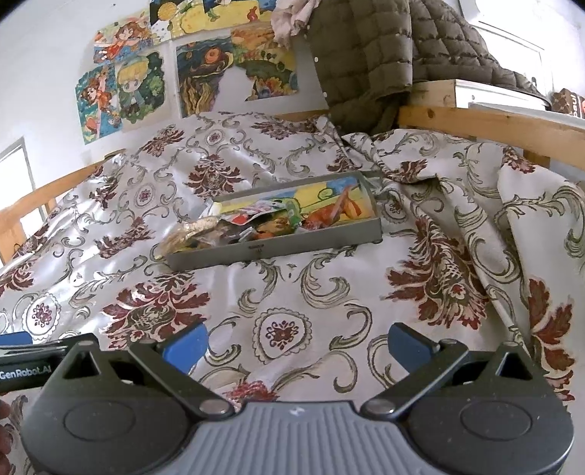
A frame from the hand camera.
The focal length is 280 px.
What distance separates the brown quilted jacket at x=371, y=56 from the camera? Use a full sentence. The brown quilted jacket at x=371, y=56 has a depth from the camera of 67.1cm.
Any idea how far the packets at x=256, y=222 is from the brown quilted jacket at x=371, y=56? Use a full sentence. The distance from the packets at x=256, y=222 to the brown quilted jacket at x=371, y=56 is 59.7cm.
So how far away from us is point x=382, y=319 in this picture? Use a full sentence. Point x=382, y=319 sits 25.8cm from the camera.
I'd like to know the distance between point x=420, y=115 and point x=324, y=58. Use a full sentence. In the real scene, point x=420, y=115 and point x=324, y=58 are separated by 43.8cm, point to point.
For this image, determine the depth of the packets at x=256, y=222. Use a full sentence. The range from the camera to the packets at x=256, y=222 is 50.3cm.
